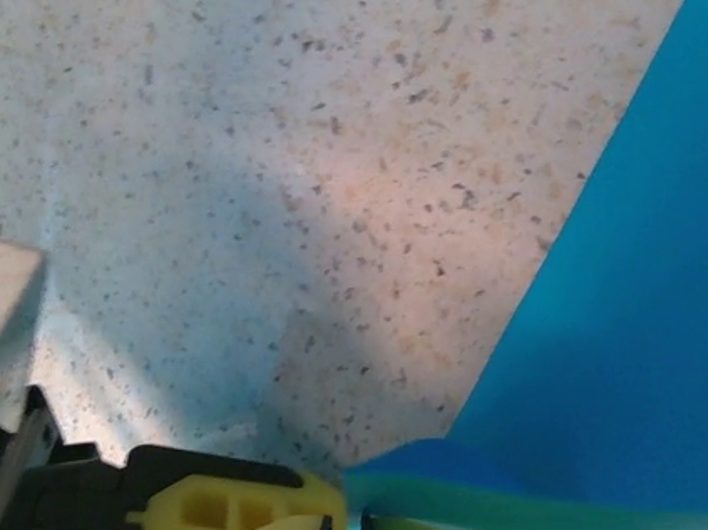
Judge whether the blue paper located at x=703, y=266 lies more than 200mm away from the camera. True or false?
false
Please give distance of pixel x=205, y=323 from pixel x=4, y=49. Use millimetres. No need to be exact.
143
Estimate the real-world distance between the blue paper located at x=703, y=266 and pixel x=409, y=146. Use millimetres. No need to be exact.
60
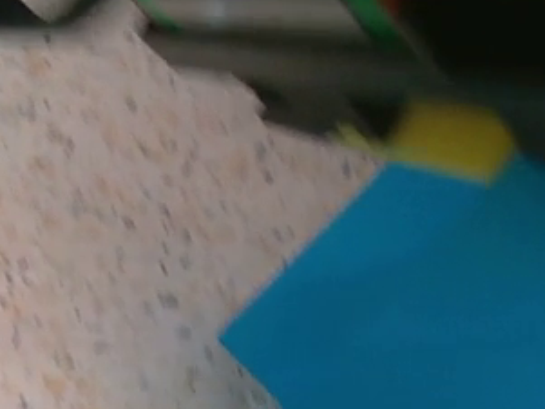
Judge whether the sheet located at x=525, y=386 lies more than 100mm away from the camera. True or false?
true
Please give distance of pixel x=19, y=187 from the sheet located at x=525, y=386. Use millimetres. No need to be exact.
129
Estimate the real-world distance between pixel x=408, y=259 and pixel x=80, y=201. Use millimetres. No need to be exact.
79
